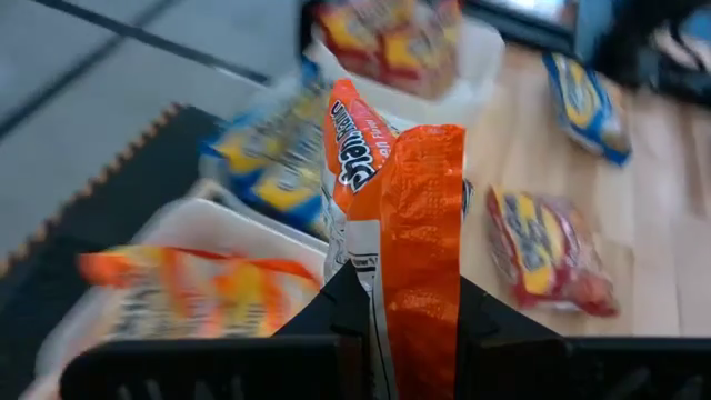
farther from viewpoint pixel (561, 296) vs pixel (192, 325): pixel (561, 296)
pixel (277, 209) camera range (cm): 29
d(pixel (391, 86), pixel (192, 325)) (cm): 31
pixel (57, 42) range from camera (cm): 159
nearest to cam (pixel (391, 86)|pixel (63, 86)): pixel (391, 86)
camera range to pixel (156, 111) (cm): 145
distance from pixel (63, 86) to pixel (277, 209) (cm): 171
real distance pixel (57, 42) to pixel (561, 296) (cm): 215
